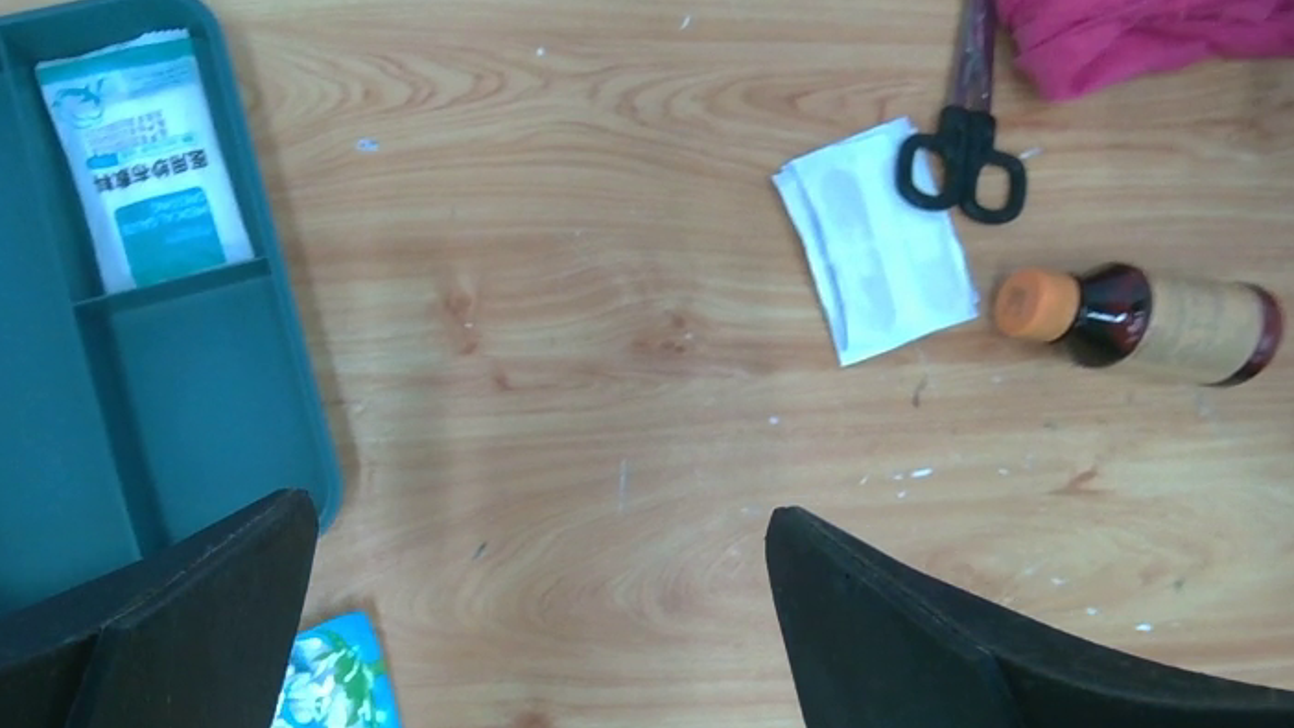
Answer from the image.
<question>Which way do you tap the brown bottle @ (1191, 330), left or right in this view, to close the gap between it and the white packet @ (122, 94)?</question>
<answer>left</answer>
<question>To carry the white packet @ (122, 94) over to the brown bottle @ (1191, 330), should the arm head toward the left side of the frame?</question>
<answer>no</answer>
<question>If arms enter from the left and right edges of the photo and the nearer arm always does the grasp, should the right arm take the dark-teal tray @ (85, 417)?</question>
<answer>no</answer>
<question>Which side of the photo is the dark-teal tray @ (85, 417) on, right or left?</question>
<answer>left</answer>
